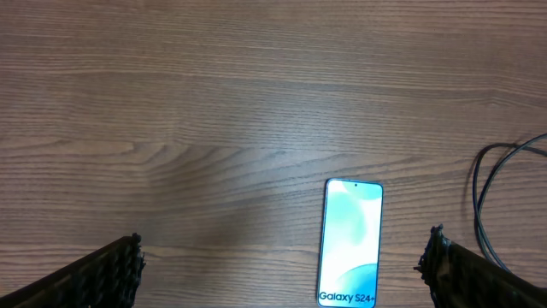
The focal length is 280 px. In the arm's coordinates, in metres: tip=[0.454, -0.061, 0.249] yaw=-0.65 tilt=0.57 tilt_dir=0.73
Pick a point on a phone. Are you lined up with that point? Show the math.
Phone: pixel (354, 197)
Going straight down, the gripper lands at: (248, 202)
Error right in the picture ≈ 0.133 m
Error up in the picture ≈ 0.008 m
Picture right, in the arm's axes = (cos(yaw), sin(yaw)) = (cos(-0.65), sin(-0.65)) = (0.796, -0.605)
Picture up, in the arm's axes = (-sin(yaw), cos(yaw)) = (0.605, 0.796)
Move = error right * picture right + error up * picture up = 0.133 * (0.796, -0.605) + 0.008 * (0.605, 0.796) = (0.111, -0.074) m
New position = tip + move = (0.454, -0.061) + (0.111, -0.074) = (0.565, -0.135) m
Length of the move = sqrt(0.111^2 + (-0.074)^2) = 0.133 m
Lined up (within 0.02 m)? 0.133 >= 0.02, so no
